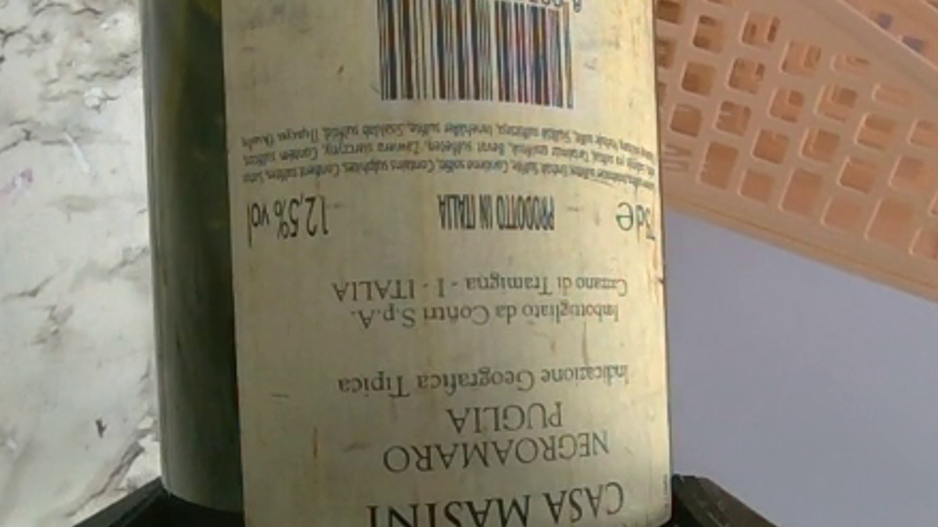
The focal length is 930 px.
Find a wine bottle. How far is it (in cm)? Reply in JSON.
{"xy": [408, 218], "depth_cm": 10.2}
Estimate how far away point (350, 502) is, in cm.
10.2
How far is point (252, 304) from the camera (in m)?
0.105
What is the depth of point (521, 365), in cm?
10.6
